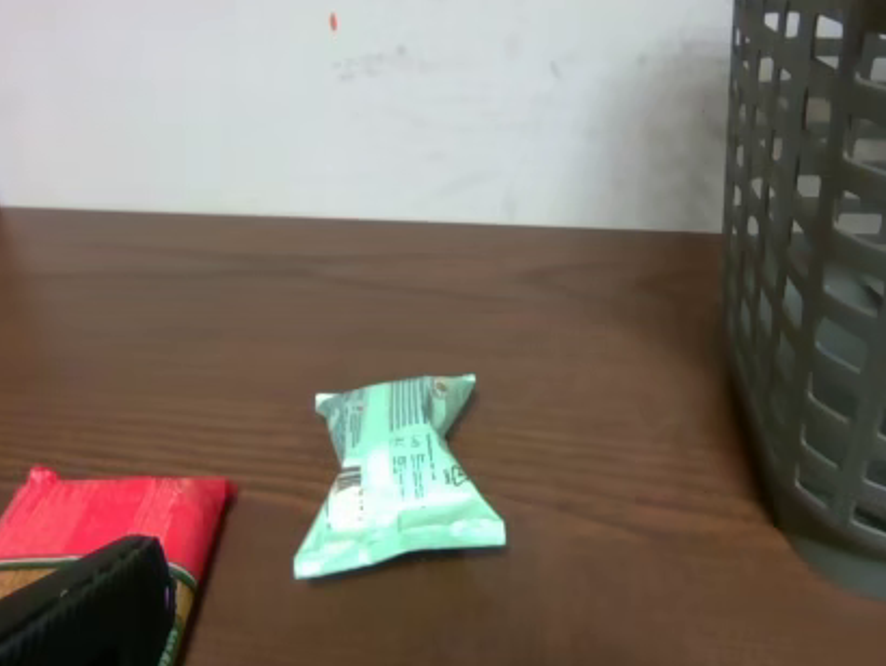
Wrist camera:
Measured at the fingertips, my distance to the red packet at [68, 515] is 27.8 centimetres.
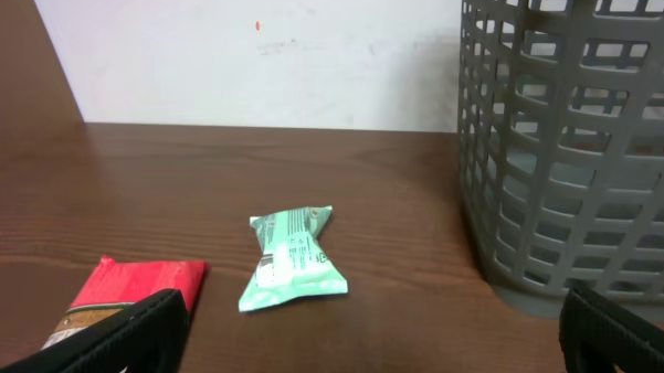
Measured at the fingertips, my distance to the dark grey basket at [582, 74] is 16.6 centimetres.
